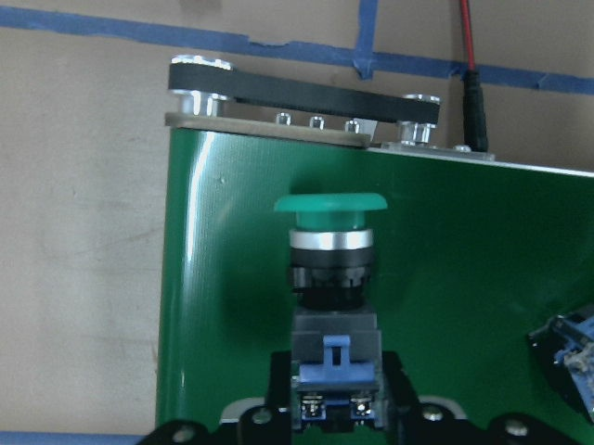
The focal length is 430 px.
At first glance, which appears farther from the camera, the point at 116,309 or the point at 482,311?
the point at 116,309

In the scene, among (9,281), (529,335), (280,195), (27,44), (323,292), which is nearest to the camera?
(323,292)

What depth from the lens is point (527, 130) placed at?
0.252 metres

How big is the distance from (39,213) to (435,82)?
233 millimetres

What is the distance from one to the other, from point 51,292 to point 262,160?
165 millimetres

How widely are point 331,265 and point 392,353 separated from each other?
0.040 meters

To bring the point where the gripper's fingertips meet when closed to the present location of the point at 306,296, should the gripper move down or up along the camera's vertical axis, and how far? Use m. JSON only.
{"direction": "up", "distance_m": 0.033}

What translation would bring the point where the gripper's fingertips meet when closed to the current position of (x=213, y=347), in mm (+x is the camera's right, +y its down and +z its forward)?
(-48, -7, 16)

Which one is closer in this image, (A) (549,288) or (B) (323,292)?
(B) (323,292)

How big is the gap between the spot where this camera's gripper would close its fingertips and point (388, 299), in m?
0.042

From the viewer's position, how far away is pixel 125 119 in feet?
0.760

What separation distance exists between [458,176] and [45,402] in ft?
0.878

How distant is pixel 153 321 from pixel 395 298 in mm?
150

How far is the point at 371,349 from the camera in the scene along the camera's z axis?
0.137 meters

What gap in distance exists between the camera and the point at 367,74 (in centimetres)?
23.8

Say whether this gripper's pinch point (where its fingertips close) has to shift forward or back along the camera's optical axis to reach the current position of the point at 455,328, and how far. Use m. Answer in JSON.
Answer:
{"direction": "forward", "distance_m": 0.027}

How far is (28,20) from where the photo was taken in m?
0.218

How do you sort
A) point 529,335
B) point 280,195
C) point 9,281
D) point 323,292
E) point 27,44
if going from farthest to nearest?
point 9,281 > point 27,44 > point 529,335 > point 280,195 > point 323,292

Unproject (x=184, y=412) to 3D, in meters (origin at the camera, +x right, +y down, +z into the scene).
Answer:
(-0.049, 0.080, 0.180)

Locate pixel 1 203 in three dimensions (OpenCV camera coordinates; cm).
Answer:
(-16.4, -1.0, 23.5)

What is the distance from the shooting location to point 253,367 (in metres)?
0.180

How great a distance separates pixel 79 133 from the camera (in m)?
0.231

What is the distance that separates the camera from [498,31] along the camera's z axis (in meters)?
0.239

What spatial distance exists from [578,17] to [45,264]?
0.334 meters

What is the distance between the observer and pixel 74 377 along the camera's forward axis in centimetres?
25.8

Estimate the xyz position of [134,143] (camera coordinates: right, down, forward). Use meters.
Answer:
(-0.091, -0.043, 0.235)
